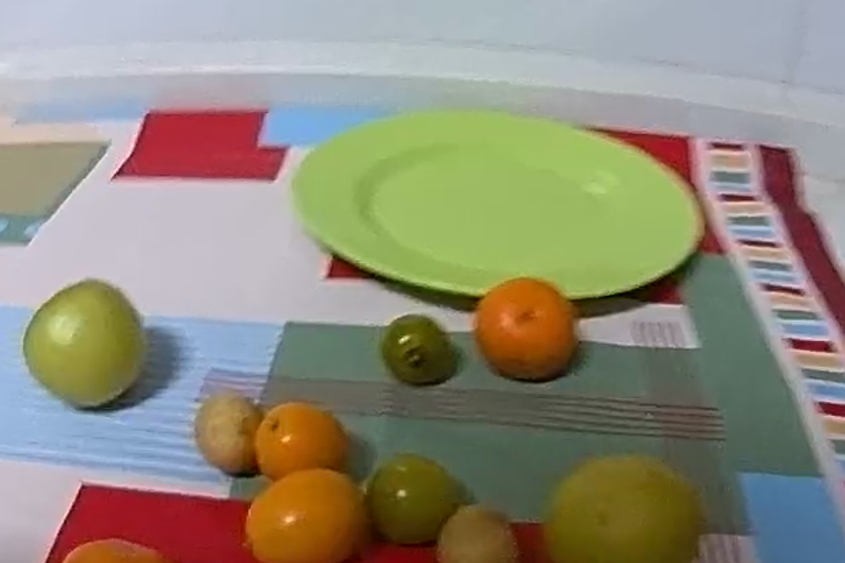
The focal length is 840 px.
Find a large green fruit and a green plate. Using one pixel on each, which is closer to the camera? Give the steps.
Large green fruit: pixel (86, 331), depth: about 30.4 cm
Green plate: pixel (442, 202), depth: about 46.2 cm
Comparison: 30.4 < 46.2
Answer: large green fruit
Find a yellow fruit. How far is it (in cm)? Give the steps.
Pixel: (305, 522)
Edges: (245, 531), (364, 512)
Apparent size = sqrt((364 - 245)^2 + (531 - 512)^2) = 121 px
Actual size: about 3.7 cm
Distance = focal length * actual size / apparent size = 840 * 3.7 / 121 = 25.7 cm
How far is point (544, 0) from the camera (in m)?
0.50
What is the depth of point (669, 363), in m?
0.36
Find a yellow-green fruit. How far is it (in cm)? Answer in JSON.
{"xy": [624, 522], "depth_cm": 23.0}
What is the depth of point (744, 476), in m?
0.30
